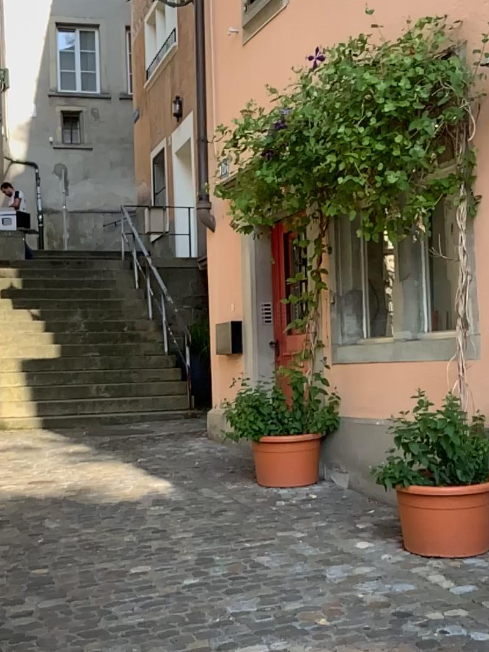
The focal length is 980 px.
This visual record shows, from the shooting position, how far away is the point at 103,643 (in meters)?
3.70

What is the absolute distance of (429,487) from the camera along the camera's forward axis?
469cm

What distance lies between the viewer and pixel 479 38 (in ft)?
16.1

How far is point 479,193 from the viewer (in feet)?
16.4

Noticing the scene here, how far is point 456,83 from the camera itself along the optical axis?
4.92m

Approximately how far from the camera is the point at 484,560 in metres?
4.69

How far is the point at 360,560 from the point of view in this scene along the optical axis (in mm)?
4780

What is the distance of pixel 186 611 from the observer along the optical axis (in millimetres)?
4069
